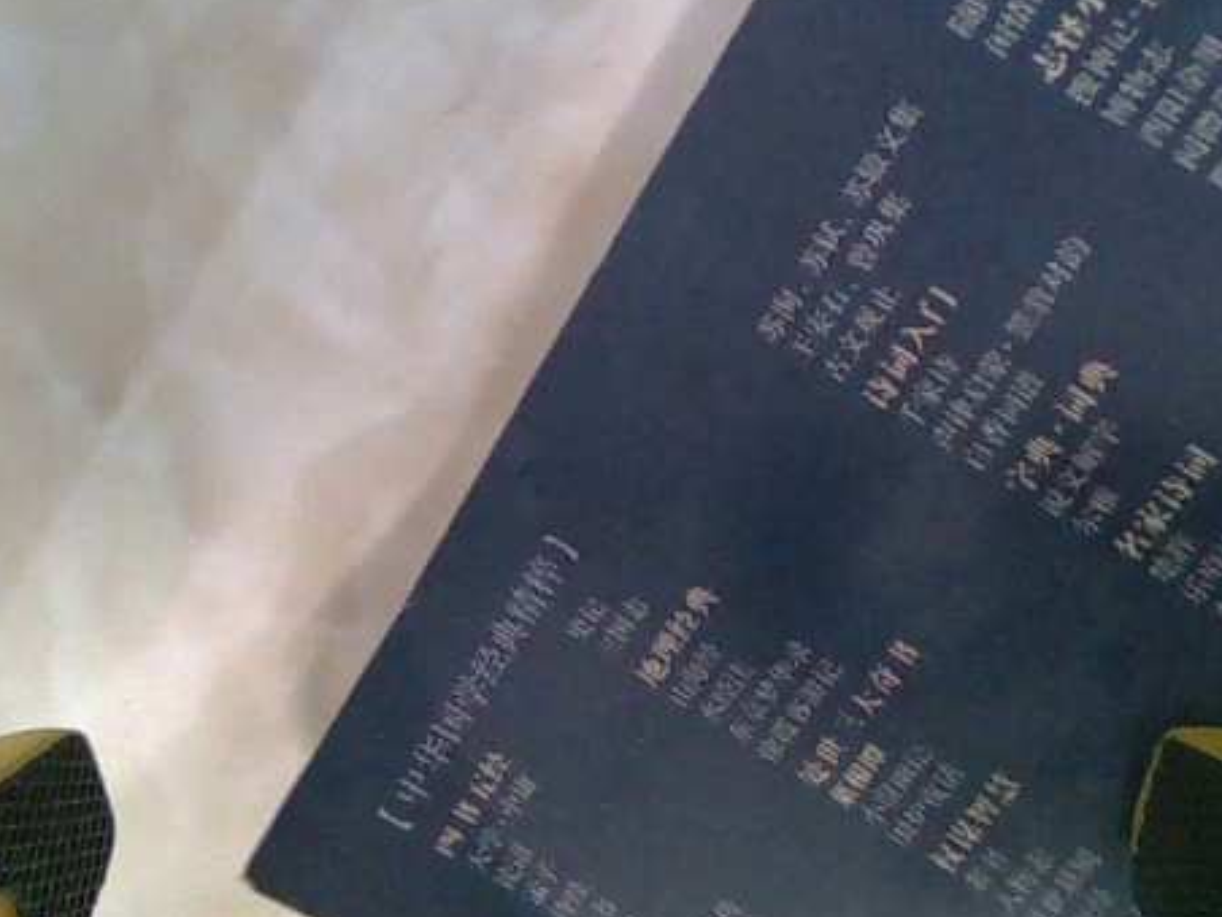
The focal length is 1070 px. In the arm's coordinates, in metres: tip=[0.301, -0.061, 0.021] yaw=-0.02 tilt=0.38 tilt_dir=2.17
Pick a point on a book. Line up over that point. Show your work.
Book: at (996, 417)
Spot straight below the gripper: (658, 715)
Gap right in the image ≈ 0.030 m
Gap up in the image ≈ 0.032 m
Image right, in the arm's axes = (cos(yaw), sin(yaw)) = (cos(-0.02), sin(-0.02)) = (1.000, -0.020)
Image up, in the arm's axes = (-sin(yaw), cos(yaw)) = (0.020, 1.000)
Move = gap right * image right + gap up * image up = 0.030 * (1.000, -0.020) + 0.032 * (0.020, 1.000) = (0.031, 0.031) m
Target = tip + move = (0.301, -0.061) + (0.031, 0.031) = (0.332, -0.030) m
Distance to move = sqrt(0.031^2 + 0.031^2) = 0.044 m
Already lined up (within 0.02 m)? 0.044 >= 0.02, so no
